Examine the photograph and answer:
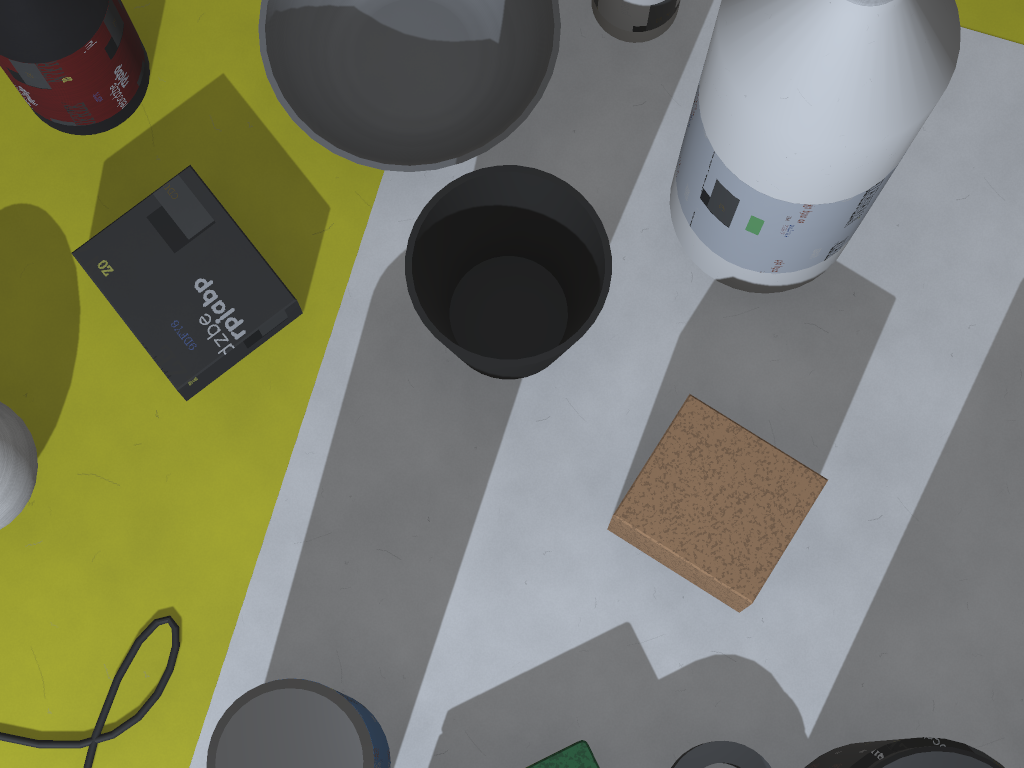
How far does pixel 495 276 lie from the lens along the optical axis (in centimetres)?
97.0

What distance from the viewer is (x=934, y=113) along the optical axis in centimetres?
98.9

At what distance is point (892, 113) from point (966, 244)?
256 millimetres

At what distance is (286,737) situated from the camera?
814 mm

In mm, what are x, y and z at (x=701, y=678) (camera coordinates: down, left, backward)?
(133, -86, -940)

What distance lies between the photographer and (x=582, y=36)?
996 mm

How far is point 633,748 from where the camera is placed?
934 millimetres

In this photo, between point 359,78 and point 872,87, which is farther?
point 359,78

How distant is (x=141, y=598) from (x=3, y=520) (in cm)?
7.4

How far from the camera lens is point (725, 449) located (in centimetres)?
90.4

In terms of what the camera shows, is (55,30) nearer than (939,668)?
Yes

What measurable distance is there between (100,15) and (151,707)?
1.008 ft

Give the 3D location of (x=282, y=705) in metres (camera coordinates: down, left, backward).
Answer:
(0.126, 0.090, -0.817)

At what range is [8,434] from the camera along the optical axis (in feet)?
2.98

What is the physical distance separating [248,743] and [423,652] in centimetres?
14.4

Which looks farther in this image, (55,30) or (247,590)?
(247,590)

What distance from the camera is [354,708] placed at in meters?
0.82
